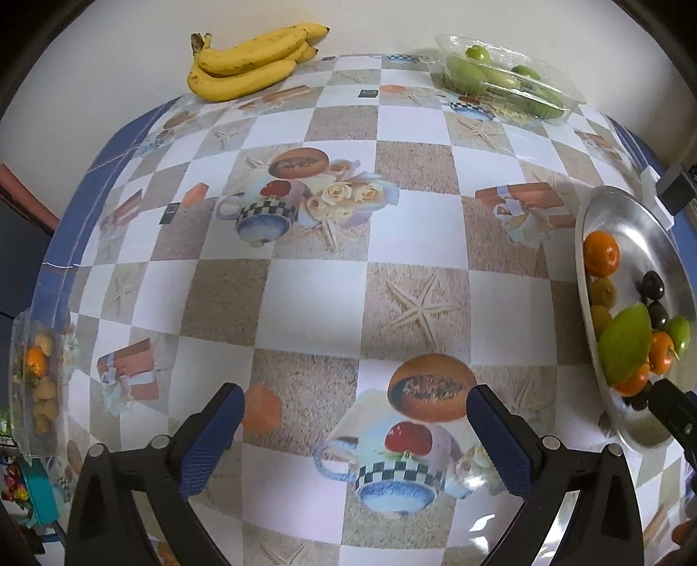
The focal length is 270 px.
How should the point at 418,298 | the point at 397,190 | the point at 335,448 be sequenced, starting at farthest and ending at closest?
the point at 397,190
the point at 418,298
the point at 335,448

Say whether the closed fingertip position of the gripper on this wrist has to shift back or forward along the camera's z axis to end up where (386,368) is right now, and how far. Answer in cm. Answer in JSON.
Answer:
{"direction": "forward", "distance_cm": 2.0}

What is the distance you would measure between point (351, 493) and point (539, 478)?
115 mm

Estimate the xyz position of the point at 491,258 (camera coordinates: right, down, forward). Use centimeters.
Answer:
(9.4, -3.3, 16.4)

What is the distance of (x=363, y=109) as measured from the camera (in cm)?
22.0

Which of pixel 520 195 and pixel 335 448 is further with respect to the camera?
pixel 520 195

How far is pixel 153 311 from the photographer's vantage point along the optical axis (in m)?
0.177

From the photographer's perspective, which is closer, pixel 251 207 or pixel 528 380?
pixel 528 380

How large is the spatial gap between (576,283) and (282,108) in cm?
33.7

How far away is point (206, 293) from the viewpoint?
6.93 inches

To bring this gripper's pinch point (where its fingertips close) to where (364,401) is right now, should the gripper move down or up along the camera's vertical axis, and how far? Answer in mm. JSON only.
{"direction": "down", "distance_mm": 19}

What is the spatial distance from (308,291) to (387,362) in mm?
66

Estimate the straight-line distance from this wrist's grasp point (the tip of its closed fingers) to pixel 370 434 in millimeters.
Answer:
40

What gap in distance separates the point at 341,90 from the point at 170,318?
30.0cm

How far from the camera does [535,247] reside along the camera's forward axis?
163 mm

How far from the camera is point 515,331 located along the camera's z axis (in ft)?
0.488

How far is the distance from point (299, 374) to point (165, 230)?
0.625 feet

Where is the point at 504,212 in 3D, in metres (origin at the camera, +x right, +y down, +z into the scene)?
(0.116, -0.072, 0.173)

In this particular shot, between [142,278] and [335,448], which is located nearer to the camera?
[335,448]

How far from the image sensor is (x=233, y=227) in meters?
0.190

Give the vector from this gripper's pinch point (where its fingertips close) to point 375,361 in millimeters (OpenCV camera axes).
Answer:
(13, -3, 22)

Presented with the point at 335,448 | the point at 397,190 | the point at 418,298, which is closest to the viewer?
the point at 335,448

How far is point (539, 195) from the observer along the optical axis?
176 millimetres

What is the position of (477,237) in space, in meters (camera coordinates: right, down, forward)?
(0.087, -0.048, 0.169)

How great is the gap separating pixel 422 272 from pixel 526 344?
0.085 meters

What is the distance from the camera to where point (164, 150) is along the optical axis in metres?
0.247

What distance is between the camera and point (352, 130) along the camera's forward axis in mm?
211
